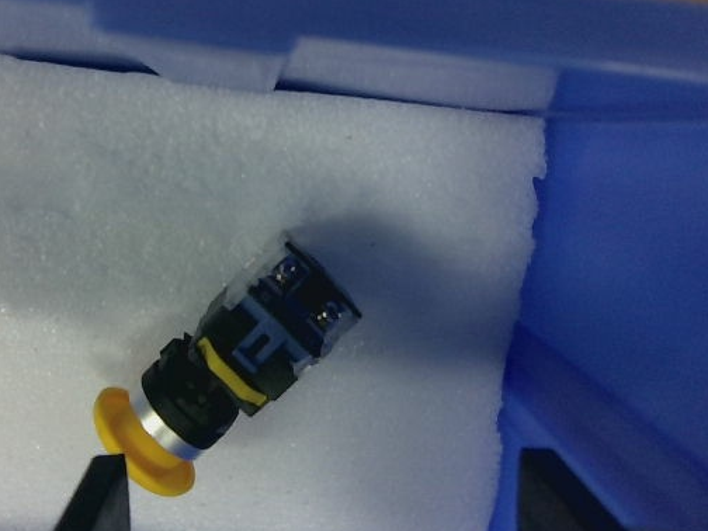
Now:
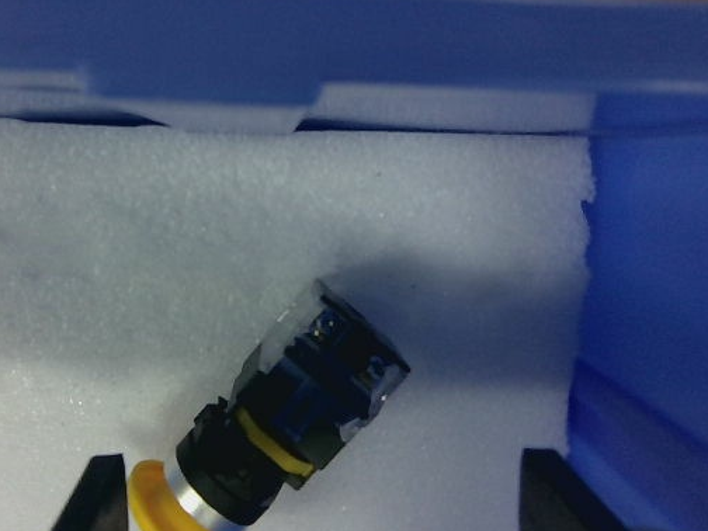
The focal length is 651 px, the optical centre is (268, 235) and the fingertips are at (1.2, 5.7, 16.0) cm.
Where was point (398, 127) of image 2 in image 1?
[371, 94]
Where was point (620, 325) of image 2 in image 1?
[558, 293]
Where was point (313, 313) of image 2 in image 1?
[278, 259]
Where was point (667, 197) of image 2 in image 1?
[610, 179]
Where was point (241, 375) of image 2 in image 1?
[206, 314]
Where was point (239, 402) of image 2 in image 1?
[203, 335]
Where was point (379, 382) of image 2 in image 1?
[333, 325]
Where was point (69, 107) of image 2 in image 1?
[64, 46]
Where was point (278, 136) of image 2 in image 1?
[259, 94]
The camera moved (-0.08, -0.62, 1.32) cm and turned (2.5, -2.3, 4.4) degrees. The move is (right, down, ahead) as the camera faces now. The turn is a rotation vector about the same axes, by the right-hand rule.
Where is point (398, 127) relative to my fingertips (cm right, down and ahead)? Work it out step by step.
Match in image 1: (371, 94)
Lens distortion: small
Without the rotation = (371, 94) rotated by (-2.5, 2.3, -4.4) degrees = (387, 114)
Parallax in y = 114 − 127 = -13 px
Pixels from centre = 114 − 235 = -121 px
Depth = (focal length × move down − pixels from centre × move ahead) ÷ parallax = (651 × (-0.62) − (-121) × 1.32) ÷ (-13) = (-403.62 − (-159.72)) ÷ (-13) = -243.9 ÷ (-13) = 18.8 cm
Right of the camera = (x − centre x) × depth ÷ focal length = (398 − 268) × 18.8 ÷ 651 = 3.8 cm
Down from the camera = (y − centre y) × depth ÷ focal length = (127 − 235) × 18.8 ÷ 651 = -3.1 cm
From the fingertips = (right, down, depth) − fingertips = (3.8, -3.1, 18.8) − (1.2, 5.7, 16.0) = (2.6, -8.8, 2.8) cm
Between the fingers? no
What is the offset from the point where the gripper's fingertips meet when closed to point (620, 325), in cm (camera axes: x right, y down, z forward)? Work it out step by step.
Match in image 1: (558, 293)
Lens distortion: small
Without the rotation = (558, 293) rotated by (-2.5, 2.3, -4.4) degrees = (596, 299)
Parallax in y = 299 − 325 = -26 px
Pixels from centre = 299 − 235 = 64 px
Depth = (focal length × move down − pixels from centre × move ahead) ÷ parallax = (651 × (-0.62) − 64 × 1.32) ÷ (-26) = (-403.62 − 84.48) ÷ (-26) = -488.1 ÷ (-26) = 18.8 cm
Right of the camera = (x − centre x) × depth ÷ focal length = (620 − 268) × 18.8 ÷ 651 = 10.2 cm
Down from the camera = (y − centre y) × depth ÷ focal length = (325 − 235) × 18.8 ÷ 651 = 2.6 cm
From the fingertips = (right, down, depth) − fingertips = (10.2, 2.6, 18.8) − (1.2, 5.7, 16.0) = (9.0, -3.1, 2.8) cm
Between the fingers? no
